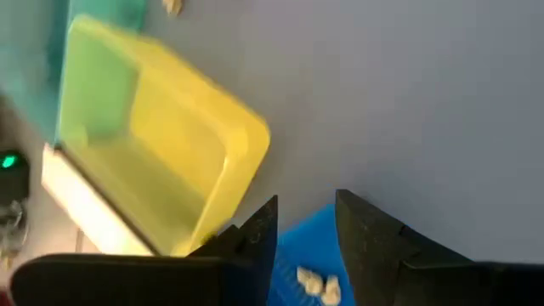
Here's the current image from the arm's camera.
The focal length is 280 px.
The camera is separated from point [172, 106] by 27.5 centimetres.
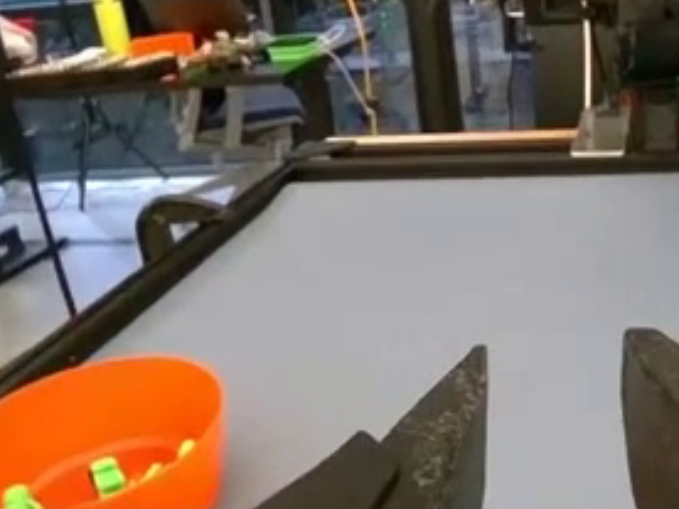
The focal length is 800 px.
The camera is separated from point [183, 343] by 53.1 centimetres.
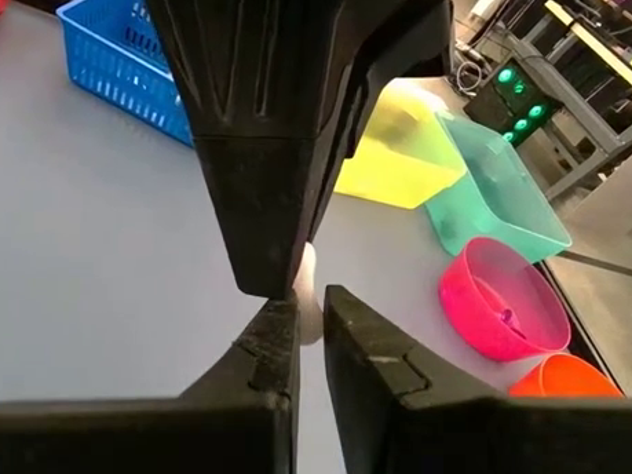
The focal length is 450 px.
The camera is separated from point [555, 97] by 316.3 centimetres.
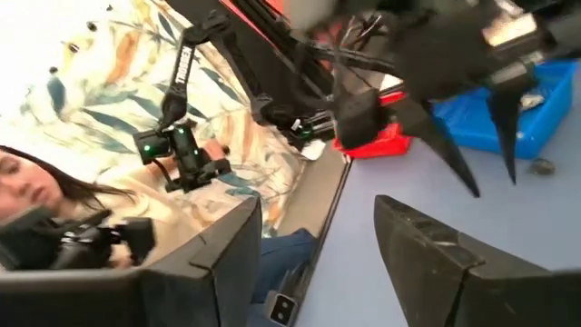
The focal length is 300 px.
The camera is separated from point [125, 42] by 170.8 centimetres.
